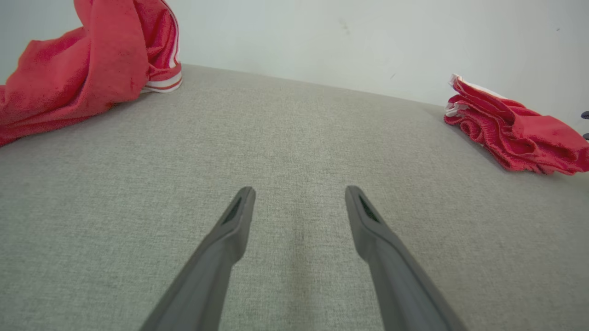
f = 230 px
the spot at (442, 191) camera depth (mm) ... 207
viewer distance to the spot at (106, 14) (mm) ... 190
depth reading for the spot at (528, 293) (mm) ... 151
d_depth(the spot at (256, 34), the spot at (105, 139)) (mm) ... 303
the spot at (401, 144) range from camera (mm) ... 255
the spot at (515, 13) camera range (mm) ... 487
